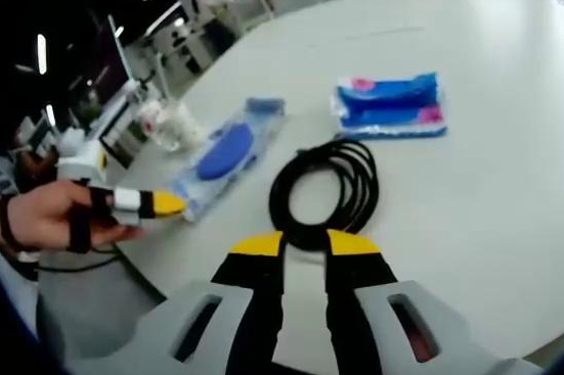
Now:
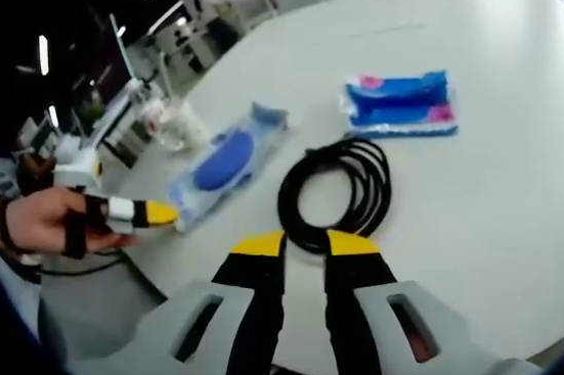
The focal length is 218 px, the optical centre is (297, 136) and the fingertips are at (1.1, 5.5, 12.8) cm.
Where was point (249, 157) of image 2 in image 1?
[249, 147]
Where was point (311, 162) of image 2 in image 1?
[302, 163]
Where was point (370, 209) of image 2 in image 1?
[357, 207]
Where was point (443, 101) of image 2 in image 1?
[433, 103]
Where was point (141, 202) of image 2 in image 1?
[148, 193]
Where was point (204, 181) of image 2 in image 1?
[205, 173]
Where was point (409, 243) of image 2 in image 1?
[397, 241]
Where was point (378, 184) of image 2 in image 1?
[365, 183]
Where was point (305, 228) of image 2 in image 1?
[296, 226]
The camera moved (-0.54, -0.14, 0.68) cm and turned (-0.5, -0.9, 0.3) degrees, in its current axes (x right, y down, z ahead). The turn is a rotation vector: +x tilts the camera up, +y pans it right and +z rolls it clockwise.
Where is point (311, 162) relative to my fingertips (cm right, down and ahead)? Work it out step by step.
Same point in image 1: (302, 163)
Lens distortion: small
Corrected for the turn = (302, 163) rotated by (0.5, 0.9, -0.3) degrees = (306, 161)
Disparity in x = 306 - 311 = -5 px, too small to triangulate
Depth by eye: about 22.2 cm
Right of the camera = (x - centre x) * depth / focal length = (311 - 297) * 22.2 / 218 = 1.4 cm
Down from the camera = (y - centre y) * depth / focal length = (162 - 136) * 22.2 / 218 = 2.6 cm
From the fingertips = (right, down, depth) - fingertips = (1.4, 2.6, 22.2) - (1.1, 5.5, 12.8) = (0.3, -2.9, 9.4) cm
Between the fingers? no
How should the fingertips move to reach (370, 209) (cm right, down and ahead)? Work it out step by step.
Same point in image 1: (357, 207)
Lens distortion: small
Corrected for the turn = (357, 207) rotated by (0.5, 0.9, -0.3) degrees = (361, 205)
Disparity in x = 361 - 370 = -9 px, too small to triangulate
Depth by eye: about 16.6 cm
Right of the camera: about 6.0 cm
Down from the camera: about 6.1 cm
From the fingertips = (right, down, depth) - fingertips = (6.0, 6.1, 16.6) - (1.1, 5.5, 12.8) = (4.9, 0.6, 3.8) cm
Between the fingers? no
